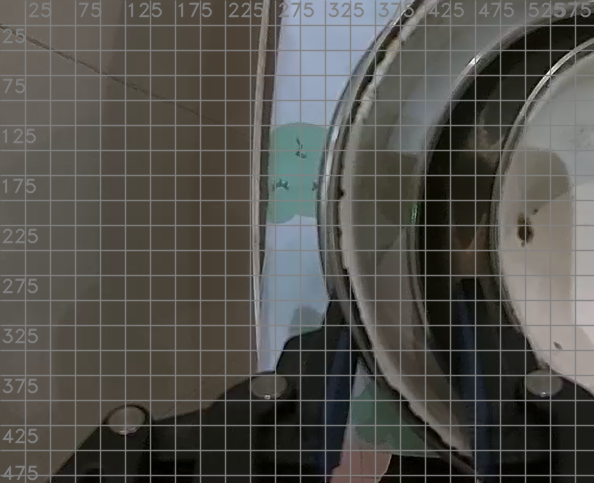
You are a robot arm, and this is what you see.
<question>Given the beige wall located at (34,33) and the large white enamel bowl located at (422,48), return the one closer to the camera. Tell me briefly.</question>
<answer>The large white enamel bowl, by the look of it.</answer>
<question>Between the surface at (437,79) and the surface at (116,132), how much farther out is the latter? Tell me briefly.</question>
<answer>35.4 cm, approximately.</answer>
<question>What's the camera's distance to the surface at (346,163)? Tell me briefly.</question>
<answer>Approximately 10.5 cm.</answer>
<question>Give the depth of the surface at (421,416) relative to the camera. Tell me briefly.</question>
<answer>About 10.8 cm from the camera.</answer>
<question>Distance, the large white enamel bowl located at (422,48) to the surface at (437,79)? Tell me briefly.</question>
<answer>About 0.9 cm, straight-line.</answer>
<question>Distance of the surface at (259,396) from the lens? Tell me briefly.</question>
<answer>The surface at (259,396) sits about 8.3 cm away.</answer>
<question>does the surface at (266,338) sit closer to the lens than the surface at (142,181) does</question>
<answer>Yes.</answer>
